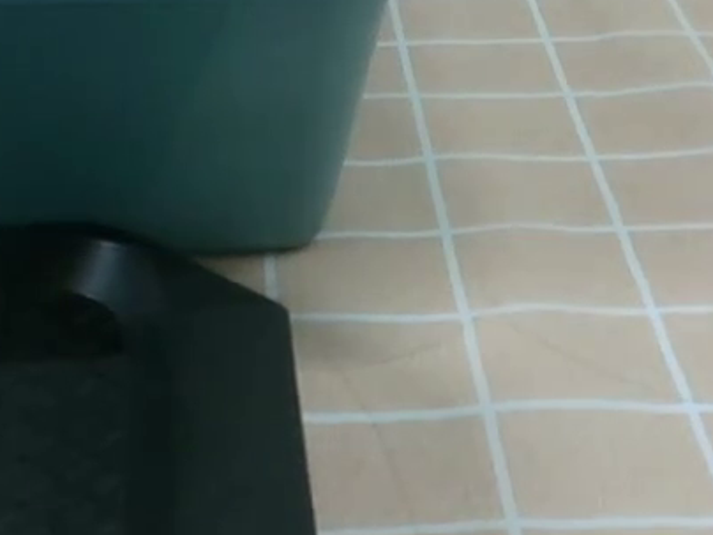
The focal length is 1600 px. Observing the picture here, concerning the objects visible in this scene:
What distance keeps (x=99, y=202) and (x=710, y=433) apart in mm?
159

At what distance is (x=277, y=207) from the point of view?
0.405 m

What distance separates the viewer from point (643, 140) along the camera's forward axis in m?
0.464

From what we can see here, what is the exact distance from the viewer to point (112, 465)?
1.131 ft

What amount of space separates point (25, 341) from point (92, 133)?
0.052 metres

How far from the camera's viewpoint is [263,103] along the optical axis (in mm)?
379

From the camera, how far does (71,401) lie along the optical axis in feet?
1.197

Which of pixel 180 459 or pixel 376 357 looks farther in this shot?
pixel 376 357

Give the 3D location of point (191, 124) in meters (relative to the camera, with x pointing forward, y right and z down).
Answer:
(0.382, -0.039, -0.033)

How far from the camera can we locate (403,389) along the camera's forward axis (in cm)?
36.9

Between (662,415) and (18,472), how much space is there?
0.143 meters

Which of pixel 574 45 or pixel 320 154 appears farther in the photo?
pixel 574 45

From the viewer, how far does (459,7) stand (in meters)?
0.538

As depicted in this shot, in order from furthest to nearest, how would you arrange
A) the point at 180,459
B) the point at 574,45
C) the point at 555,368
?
the point at 574,45, the point at 555,368, the point at 180,459

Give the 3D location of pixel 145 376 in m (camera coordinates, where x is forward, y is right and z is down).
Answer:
(0.370, -0.049, 0.025)

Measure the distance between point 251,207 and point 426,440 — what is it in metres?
0.085

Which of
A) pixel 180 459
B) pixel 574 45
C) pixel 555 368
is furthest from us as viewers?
pixel 574 45

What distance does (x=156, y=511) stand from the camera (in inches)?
13.03

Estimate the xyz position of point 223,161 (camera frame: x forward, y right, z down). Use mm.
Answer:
(392, -32, -25)

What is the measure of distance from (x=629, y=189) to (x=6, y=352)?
0.570ft

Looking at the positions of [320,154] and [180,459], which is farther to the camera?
[320,154]

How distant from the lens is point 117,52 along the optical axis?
365mm

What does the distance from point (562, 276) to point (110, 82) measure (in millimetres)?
122
